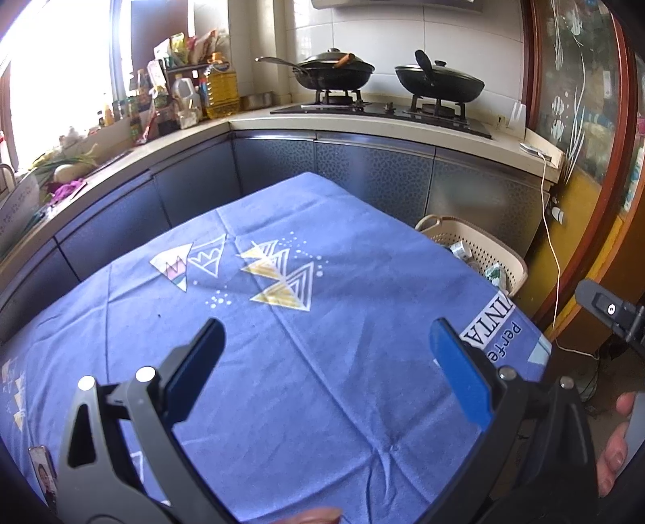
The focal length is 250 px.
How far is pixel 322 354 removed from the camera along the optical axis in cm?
24.9

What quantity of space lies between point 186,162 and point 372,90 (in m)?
0.881

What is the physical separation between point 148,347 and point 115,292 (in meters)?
0.155

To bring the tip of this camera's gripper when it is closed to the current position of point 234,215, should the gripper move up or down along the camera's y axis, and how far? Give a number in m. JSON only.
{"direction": "up", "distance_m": 0.109}

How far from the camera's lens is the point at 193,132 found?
719mm

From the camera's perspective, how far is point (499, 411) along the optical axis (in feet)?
0.154

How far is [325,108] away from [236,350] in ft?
2.679

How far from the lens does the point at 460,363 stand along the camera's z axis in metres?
0.077

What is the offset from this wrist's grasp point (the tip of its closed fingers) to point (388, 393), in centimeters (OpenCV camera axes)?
(6.2, 10.4, 8.5)

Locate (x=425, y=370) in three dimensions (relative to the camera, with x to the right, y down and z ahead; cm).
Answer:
(10.6, 12.3, 23.0)

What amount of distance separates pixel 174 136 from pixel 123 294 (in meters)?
0.715

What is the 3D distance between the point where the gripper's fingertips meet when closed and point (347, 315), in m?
0.159

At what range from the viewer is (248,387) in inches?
8.63

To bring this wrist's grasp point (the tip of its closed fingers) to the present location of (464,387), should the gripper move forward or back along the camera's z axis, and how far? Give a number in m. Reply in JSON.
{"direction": "back", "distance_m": 0.059}

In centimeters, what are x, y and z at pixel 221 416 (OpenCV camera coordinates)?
(-10.5, 16.1, 19.3)

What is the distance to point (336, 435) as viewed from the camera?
0.606 feet

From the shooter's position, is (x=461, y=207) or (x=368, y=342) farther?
(x=461, y=207)

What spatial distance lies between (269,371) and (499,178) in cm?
69.1

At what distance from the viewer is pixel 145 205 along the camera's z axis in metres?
0.630

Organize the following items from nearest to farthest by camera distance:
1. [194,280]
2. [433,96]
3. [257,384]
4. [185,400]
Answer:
1. [185,400]
2. [257,384]
3. [194,280]
4. [433,96]

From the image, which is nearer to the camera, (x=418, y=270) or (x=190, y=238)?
(x=418, y=270)

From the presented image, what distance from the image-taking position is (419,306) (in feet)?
0.942

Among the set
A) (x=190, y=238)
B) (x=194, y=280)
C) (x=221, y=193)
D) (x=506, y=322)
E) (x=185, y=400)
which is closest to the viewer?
(x=185, y=400)

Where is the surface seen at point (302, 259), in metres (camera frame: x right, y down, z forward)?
(-0.032, 0.007, 0.334)

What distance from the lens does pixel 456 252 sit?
59.5 cm

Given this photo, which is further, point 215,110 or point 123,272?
point 215,110

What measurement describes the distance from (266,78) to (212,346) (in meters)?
1.403
